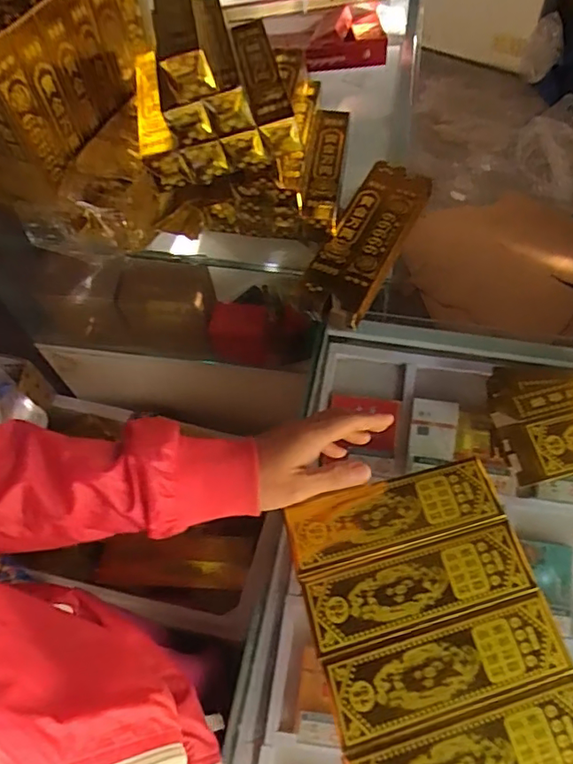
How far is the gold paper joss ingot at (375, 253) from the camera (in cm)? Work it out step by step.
Edge pixels: (402, 167), (324, 310)
Actual size: about 21.7 cm
Size in pixels = sqrt((402 - 324)^2 + (310 - 167)^2) = 163 px
Focal length: about 530 px
Depth = focal length * actual size / size in pixels = 530 * 21.7 / 163 = 70.6 cm
